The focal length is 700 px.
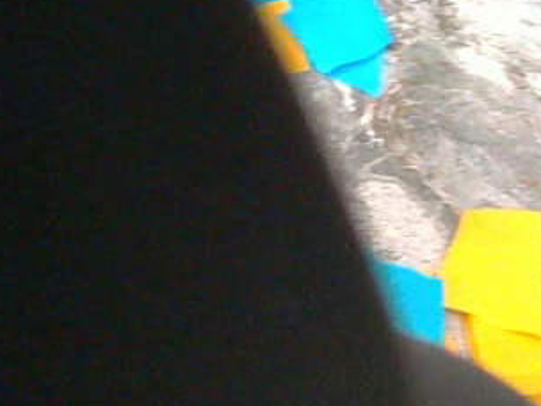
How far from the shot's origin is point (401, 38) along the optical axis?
0.386 meters

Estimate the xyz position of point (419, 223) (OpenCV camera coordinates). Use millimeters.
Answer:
(69, 10, 321)

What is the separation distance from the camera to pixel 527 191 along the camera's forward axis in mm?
328

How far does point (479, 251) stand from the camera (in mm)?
311

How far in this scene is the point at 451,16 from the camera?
393 millimetres

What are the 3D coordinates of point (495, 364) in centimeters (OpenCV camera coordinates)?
(9.3, 6.7, 28.2)

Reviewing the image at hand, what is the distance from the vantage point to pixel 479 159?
1.113 ft

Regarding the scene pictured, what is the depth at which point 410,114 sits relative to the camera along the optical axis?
0.357 meters

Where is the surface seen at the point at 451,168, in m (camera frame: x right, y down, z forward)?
(0.089, -0.017, 0.337)

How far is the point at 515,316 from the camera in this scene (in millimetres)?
293

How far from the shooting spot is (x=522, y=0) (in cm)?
39.8

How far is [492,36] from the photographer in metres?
0.384
